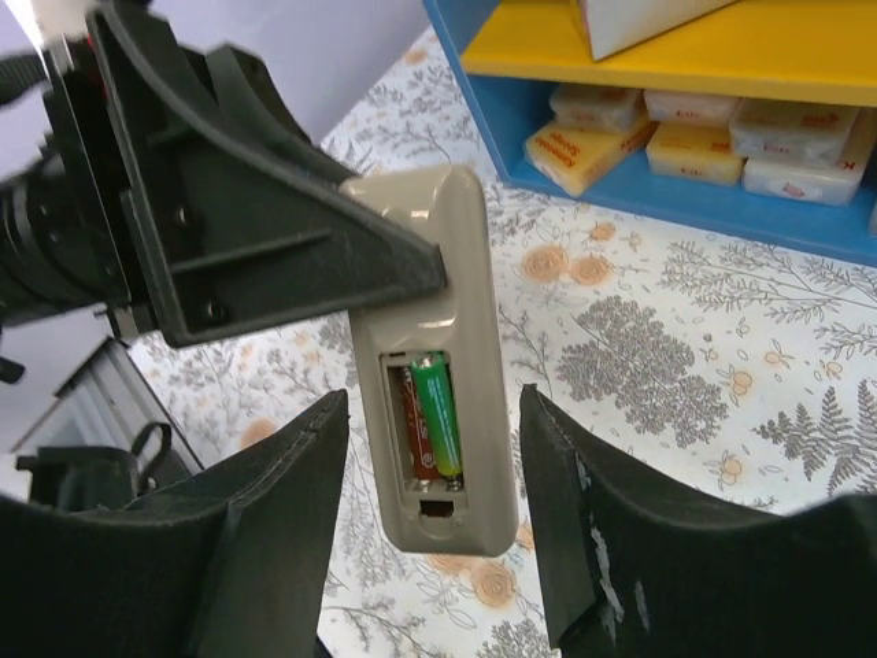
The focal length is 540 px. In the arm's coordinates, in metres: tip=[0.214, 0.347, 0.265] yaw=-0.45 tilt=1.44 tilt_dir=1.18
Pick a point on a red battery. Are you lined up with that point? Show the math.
Red battery: at (410, 427)
Going straight down, the gripper lands at: (468, 436)
Gap right in the image ≈ -0.020 m
Gap up in the image ≈ 0.006 m
Image right, in the arm's axes = (cos(yaw), sin(yaw)) = (cos(-0.45), sin(-0.45)) = (0.900, -0.435)
Image up, in the arm's axes = (-sin(yaw), cos(yaw)) = (0.435, 0.900)
Move = gap right * image right + gap up * image up = -0.020 * (0.900, -0.435) + 0.006 * (0.435, 0.900) = (-0.015, 0.014) m
New position = tip + move = (0.214, 0.347) + (-0.015, 0.014) = (0.199, 0.361) m
Distance to move = sqrt((-0.015)^2 + 0.014^2) = 0.021 m
Lined up (within 0.02 m)? 0.021 >= 0.02, so no
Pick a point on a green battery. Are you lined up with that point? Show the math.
Green battery: at (436, 411)
Going straight down, the gripper lands at: (468, 436)
Gap right in the image ≈ -0.008 m
Gap up in the image ≈ 0.006 m
Image right, in the arm's axes = (cos(yaw), sin(yaw)) = (cos(-0.45), sin(-0.45)) = (0.900, -0.435)
Image up, in the arm's axes = (-sin(yaw), cos(yaw)) = (0.435, 0.900)
Move = gap right * image right + gap up * image up = -0.008 * (0.900, -0.435) + 0.006 * (0.435, 0.900) = (-0.005, 0.009) m
New position = tip + move = (0.214, 0.347) + (-0.005, 0.009) = (0.209, 0.356) m
Distance to move = sqrt((-0.005)^2 + 0.009^2) = 0.010 m
Lined up (within 0.02 m)? 0.010 < 0.02, so yes
